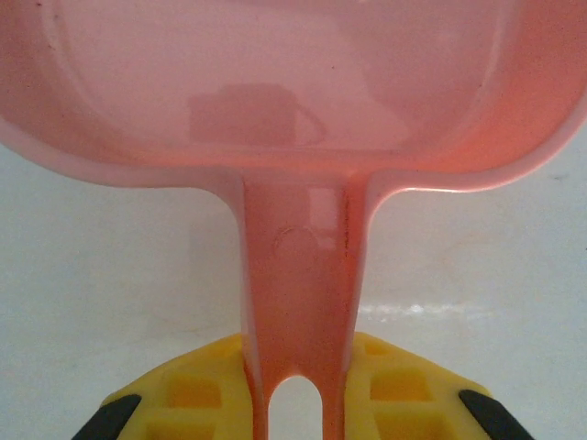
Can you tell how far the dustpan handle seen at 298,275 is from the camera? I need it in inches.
3 inches
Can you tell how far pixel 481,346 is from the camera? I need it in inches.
5 inches
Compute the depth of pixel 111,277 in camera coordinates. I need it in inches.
4 inches
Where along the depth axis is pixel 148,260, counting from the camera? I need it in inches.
4 inches
